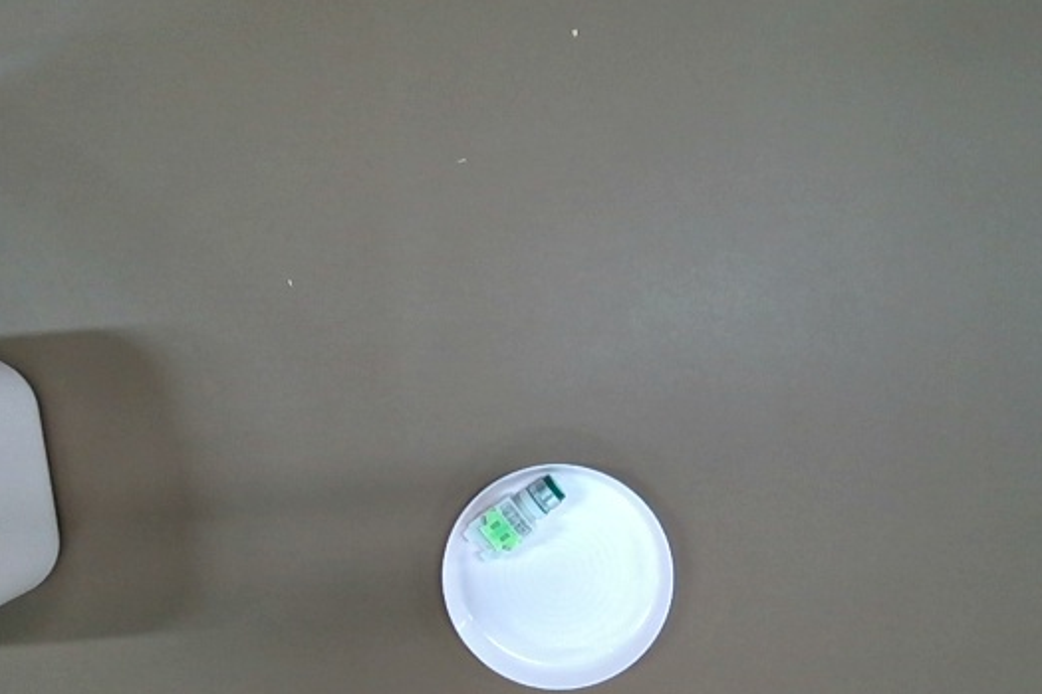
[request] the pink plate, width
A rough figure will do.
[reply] Looks like 19 cm.
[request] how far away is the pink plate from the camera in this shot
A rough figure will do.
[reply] About 63 cm.
